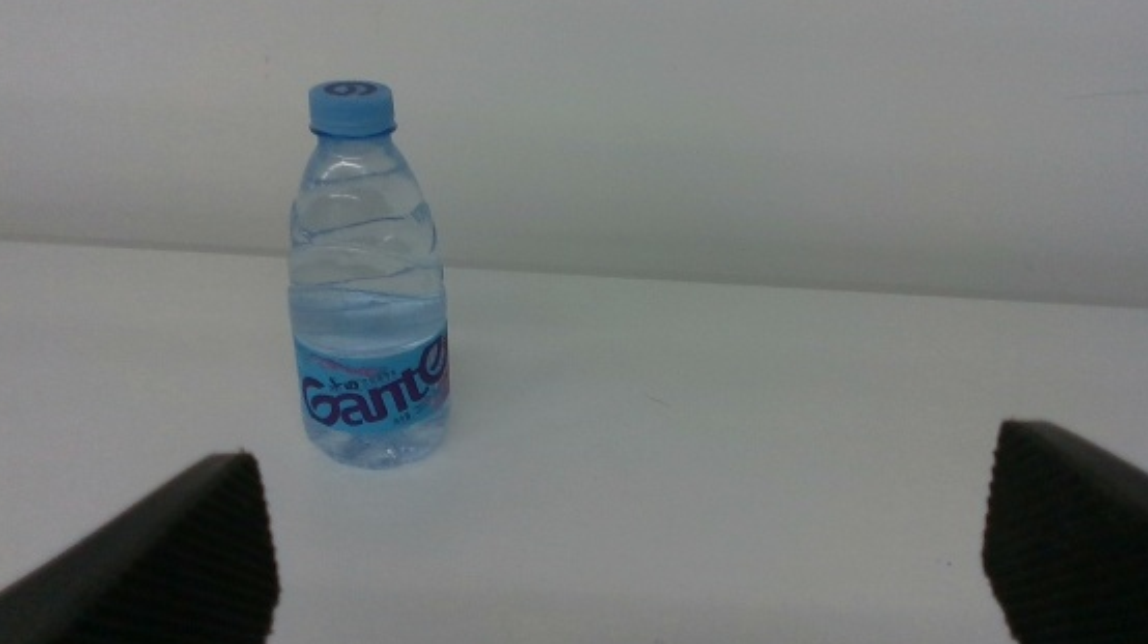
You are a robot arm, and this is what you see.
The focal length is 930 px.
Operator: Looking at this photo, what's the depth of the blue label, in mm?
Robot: 408mm
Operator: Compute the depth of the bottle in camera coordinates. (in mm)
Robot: 388mm
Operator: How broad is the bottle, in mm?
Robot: 64mm
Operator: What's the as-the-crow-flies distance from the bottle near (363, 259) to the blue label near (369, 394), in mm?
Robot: 61mm
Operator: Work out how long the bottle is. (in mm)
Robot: 170mm
